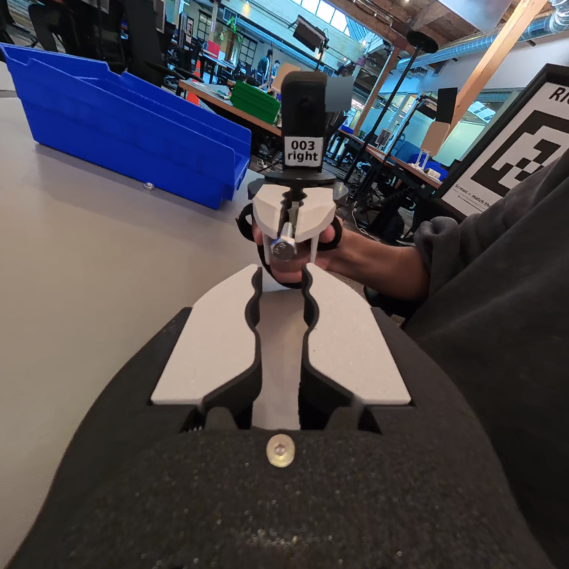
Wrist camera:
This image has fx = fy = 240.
Prompt: How far from the camera would you say the lone nut at <149, 186> is?
(A) 19.4cm (B) 36.5cm
Response: B

Prompt: Could you estimate how far the blue bin at <129, 129> is from the camera?
(A) 32.3cm (B) 16.6cm
Response: A

Prompt: Estimate the camera's range to the spot at <548, 56>.
(A) 183.9cm (B) 334.0cm
Response: B

Prompt: Give me the range from the camera to the silver bolt at <284, 243>.
(A) 7.4cm (B) 25.5cm (C) 13.7cm
Response: C

